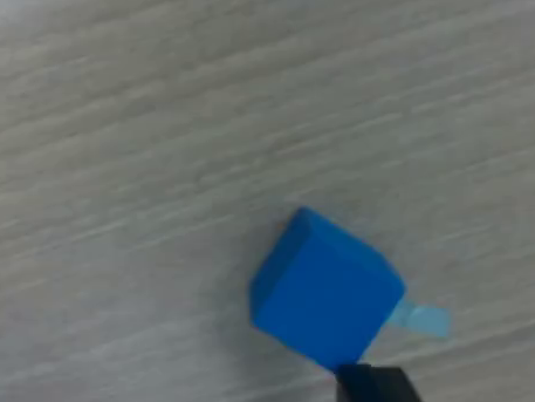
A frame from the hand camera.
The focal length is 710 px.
For the blue cube, the width is 3.2 cm.
The distance from the camera to the blue cube is 15.8 cm.
